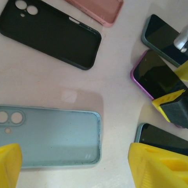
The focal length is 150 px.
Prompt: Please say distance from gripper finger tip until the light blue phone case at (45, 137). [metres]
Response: 0.118 metres

